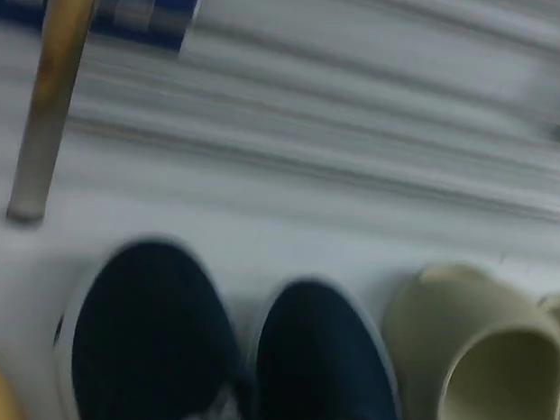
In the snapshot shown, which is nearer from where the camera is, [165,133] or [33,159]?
[33,159]

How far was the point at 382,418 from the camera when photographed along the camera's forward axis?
0.42 meters

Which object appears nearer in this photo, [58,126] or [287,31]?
[58,126]

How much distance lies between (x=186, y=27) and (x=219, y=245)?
0.21 m

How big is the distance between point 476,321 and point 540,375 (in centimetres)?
5.2

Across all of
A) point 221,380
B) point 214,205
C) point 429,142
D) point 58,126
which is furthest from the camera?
point 429,142

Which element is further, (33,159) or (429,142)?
(429,142)

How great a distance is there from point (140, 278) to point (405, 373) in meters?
0.18

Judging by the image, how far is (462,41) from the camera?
0.75m

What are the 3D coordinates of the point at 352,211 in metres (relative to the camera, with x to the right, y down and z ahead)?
(0.059, 0.001, 0.671)

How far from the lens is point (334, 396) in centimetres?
41.0

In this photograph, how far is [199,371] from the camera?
0.40 m

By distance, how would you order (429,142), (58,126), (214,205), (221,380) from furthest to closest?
(429,142) → (214,205) → (58,126) → (221,380)

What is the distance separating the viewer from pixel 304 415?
0.41 metres

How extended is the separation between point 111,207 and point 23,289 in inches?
3.82

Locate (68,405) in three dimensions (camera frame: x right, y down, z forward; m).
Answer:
(-0.108, 0.101, 0.433)

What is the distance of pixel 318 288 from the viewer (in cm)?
49.9

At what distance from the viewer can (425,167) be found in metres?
0.75

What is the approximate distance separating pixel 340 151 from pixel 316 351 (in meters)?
0.31

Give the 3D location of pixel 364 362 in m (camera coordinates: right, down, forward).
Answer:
(0.046, 0.085, 0.446)

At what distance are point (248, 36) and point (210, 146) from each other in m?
0.12

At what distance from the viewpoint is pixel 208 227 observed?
0.60 metres

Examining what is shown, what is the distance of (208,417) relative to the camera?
1.309 ft
